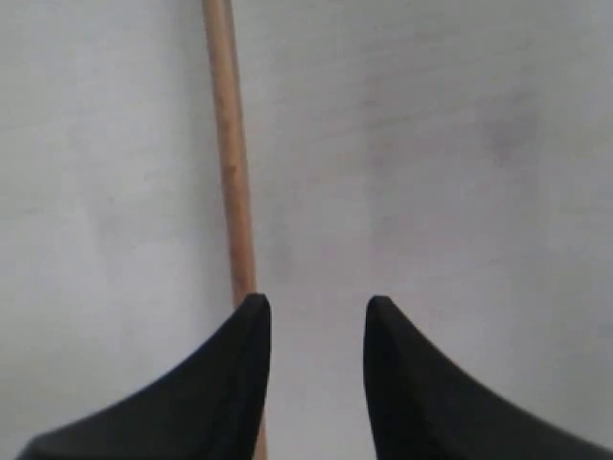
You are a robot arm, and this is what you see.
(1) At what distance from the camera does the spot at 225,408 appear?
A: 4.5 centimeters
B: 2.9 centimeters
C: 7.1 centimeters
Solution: C
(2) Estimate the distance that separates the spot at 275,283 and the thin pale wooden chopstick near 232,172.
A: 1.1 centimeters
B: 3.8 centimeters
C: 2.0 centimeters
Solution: B
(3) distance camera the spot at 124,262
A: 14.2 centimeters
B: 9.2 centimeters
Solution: A
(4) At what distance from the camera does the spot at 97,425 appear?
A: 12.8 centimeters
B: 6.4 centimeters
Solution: B
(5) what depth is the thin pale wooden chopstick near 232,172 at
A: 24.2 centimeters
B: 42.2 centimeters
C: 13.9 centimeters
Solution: C
